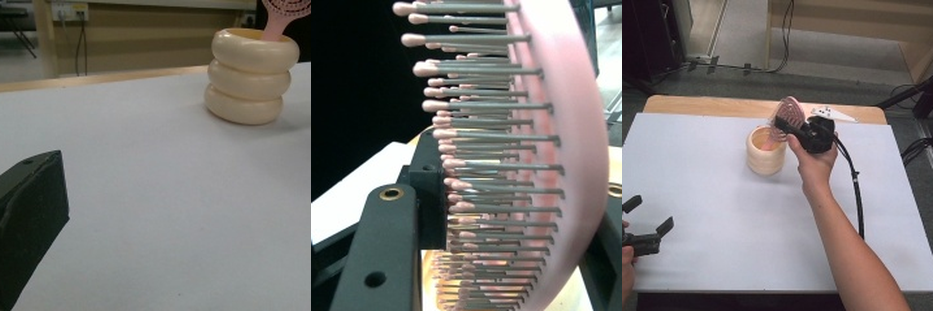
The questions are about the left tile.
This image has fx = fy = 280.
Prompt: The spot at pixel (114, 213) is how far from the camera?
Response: 21.2 cm

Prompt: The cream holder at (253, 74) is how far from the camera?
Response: 31.0 cm

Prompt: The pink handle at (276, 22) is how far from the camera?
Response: 31.5 cm

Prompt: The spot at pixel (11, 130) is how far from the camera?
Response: 30.8 cm

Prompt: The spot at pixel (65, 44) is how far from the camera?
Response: 149.0 cm

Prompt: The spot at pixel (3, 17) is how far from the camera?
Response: 290.0 cm

